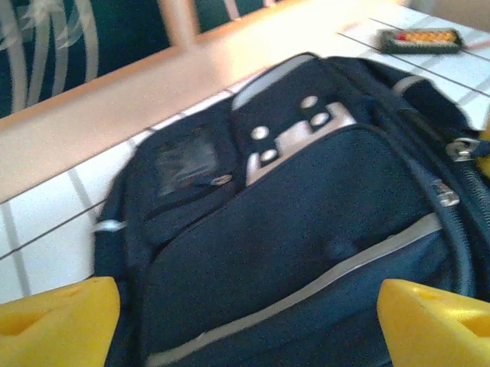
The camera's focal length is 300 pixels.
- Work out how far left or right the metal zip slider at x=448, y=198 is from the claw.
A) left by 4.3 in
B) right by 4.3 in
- B
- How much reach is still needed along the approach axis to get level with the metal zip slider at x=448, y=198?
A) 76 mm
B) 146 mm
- A
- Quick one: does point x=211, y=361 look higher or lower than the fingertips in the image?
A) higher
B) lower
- B
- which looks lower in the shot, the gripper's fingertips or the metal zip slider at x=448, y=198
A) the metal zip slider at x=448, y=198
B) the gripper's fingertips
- B
